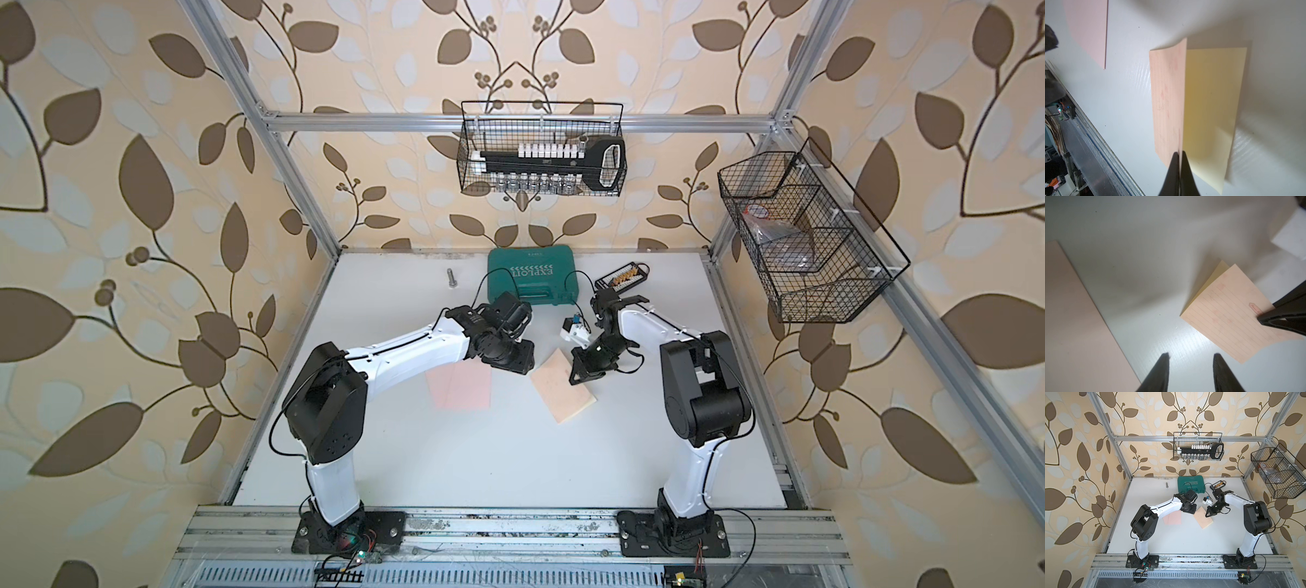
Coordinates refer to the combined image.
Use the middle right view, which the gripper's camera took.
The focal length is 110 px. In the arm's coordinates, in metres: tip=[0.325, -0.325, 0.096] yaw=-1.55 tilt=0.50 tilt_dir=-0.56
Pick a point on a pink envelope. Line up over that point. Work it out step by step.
Pink envelope: pixel (1066, 318)
Going straight down, the gripper lands at: (1176, 327)
Gap right in the picture ≈ -0.134 m
Gap up in the picture ≈ 0.023 m
Picture right, in the arm's axes = (cos(yaw), sin(yaw)) = (cos(-1.55), sin(-1.55)) = (0.021, -1.000)
Picture up, in the arm's axes = (-sin(yaw), cos(yaw)) = (1.000, 0.021)
Move = gap right · picture right + gap up · picture up = -0.134 · (0.021, -1.000) + 0.023 · (1.000, 0.021) = (0.020, 0.134) m
Target = tip + move = (0.325, -0.325) + (0.020, 0.134) = (0.345, -0.191) m
Distance to move = √(0.020² + 0.134²) = 0.135 m
Lined up before the move (within 0.02 m)? 0.135 ≥ 0.02, so no
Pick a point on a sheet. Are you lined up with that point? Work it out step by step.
Sheet: pixel (1227, 314)
Going straight down, the gripper lands at: (1176, 327)
Gap right in the picture ≈ 0.073 m
Gap up in the picture ≈ 0.019 m
Picture right, in the arm's axes = (cos(yaw), sin(yaw)) = (cos(-1.55), sin(-1.55)) = (0.021, -1.000)
Picture up, in the arm's axes = (-sin(yaw), cos(yaw)) = (1.000, 0.021)
Move = gap right · picture right + gap up · picture up = 0.073 · (0.021, -1.000) + 0.019 · (1.000, 0.021) = (0.021, -0.073) m
Target = tip + move = (0.325, -0.325) + (0.021, -0.073) = (0.346, -0.398) m
Distance to move = √(0.021² + (-0.073)²) = 0.076 m
Lined up (within 0.02 m)? 0.076 ≥ 0.02, so no
